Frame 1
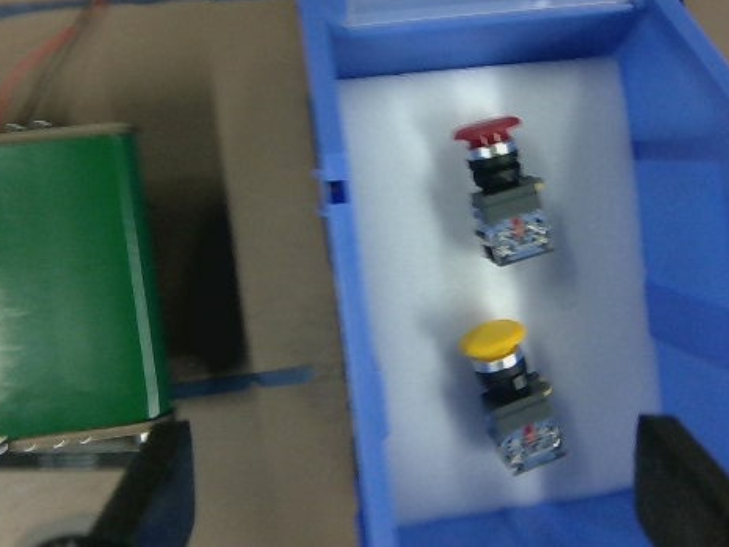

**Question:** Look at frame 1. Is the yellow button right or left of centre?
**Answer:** Right.

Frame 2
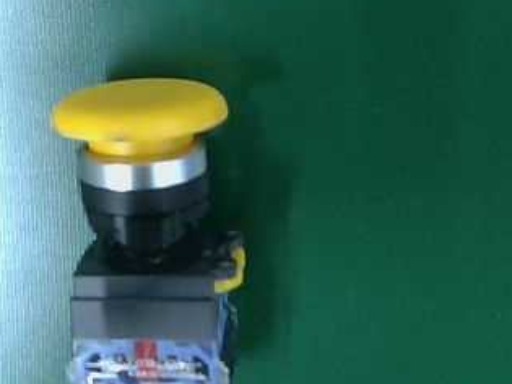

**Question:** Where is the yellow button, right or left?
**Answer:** Left.

